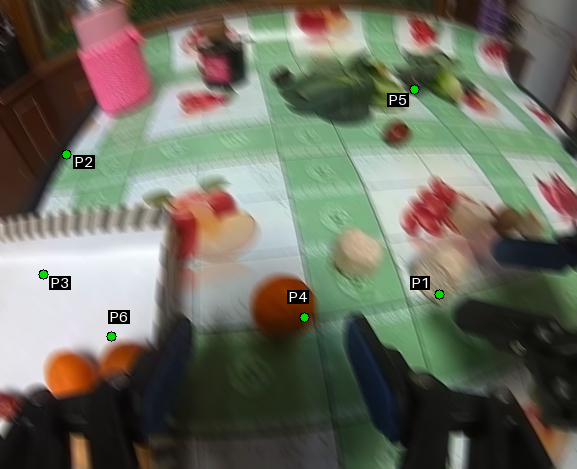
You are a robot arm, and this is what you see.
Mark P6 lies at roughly 14.2 cm from the camera.
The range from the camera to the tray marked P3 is 16.0 cm.
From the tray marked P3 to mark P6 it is 8.4 cm.
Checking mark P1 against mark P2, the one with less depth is mark P1.
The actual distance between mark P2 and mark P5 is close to 43.6 cm.
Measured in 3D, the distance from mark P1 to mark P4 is 8.5 cm.
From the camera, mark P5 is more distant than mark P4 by 18.8 cm.
